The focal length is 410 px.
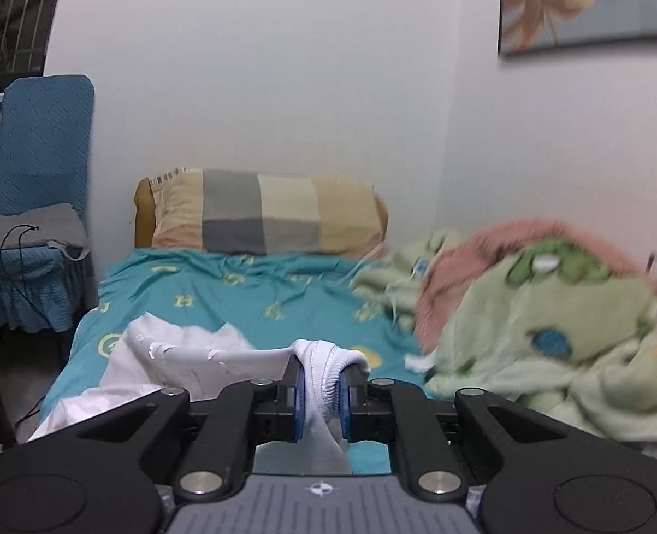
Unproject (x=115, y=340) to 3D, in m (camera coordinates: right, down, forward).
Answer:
(-0.342, 0.119, 0.586)

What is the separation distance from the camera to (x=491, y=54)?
1243mm

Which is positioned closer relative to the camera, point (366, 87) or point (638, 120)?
point (638, 120)

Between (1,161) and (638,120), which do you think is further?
(1,161)

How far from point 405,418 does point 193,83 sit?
1391 millimetres

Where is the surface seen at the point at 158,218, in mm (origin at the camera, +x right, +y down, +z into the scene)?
(-496, -142, 1117)

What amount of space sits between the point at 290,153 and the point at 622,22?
1139 mm

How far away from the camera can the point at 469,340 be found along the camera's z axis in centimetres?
60.4

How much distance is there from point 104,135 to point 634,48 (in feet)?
5.304

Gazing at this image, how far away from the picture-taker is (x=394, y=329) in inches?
31.56

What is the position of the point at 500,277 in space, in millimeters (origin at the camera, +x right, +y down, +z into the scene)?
(276, 18, 617)

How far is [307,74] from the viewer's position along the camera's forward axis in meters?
1.315

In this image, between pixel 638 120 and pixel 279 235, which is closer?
pixel 638 120

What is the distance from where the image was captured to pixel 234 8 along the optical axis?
117.8 cm

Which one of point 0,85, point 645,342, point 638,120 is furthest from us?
point 0,85

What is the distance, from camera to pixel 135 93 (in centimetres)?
118.1

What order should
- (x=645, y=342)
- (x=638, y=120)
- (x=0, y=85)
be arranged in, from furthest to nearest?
(x=0, y=85) > (x=638, y=120) > (x=645, y=342)

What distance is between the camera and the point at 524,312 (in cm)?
52.6

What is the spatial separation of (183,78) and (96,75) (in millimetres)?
322

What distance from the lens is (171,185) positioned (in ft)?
3.750

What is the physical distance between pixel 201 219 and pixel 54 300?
473 mm

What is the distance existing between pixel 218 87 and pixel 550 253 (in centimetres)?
113.8

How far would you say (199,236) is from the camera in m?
1.048
